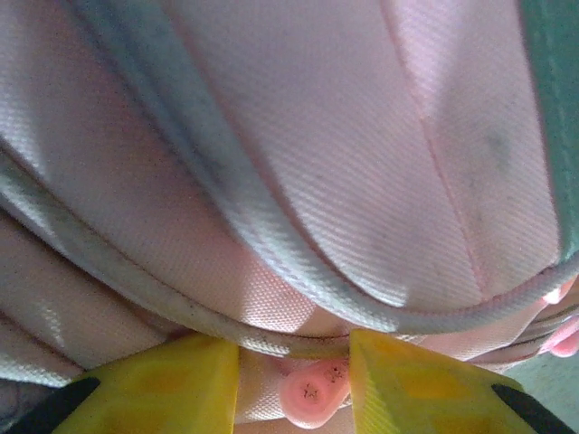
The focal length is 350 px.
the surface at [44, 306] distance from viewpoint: 2.4 in
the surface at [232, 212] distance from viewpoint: 2.4 in
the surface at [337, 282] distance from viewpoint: 2.7 in
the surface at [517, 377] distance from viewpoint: 7.0 in
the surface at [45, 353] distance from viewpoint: 2.6 in
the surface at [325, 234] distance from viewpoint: 2.5 in
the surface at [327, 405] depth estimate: 3.4 in
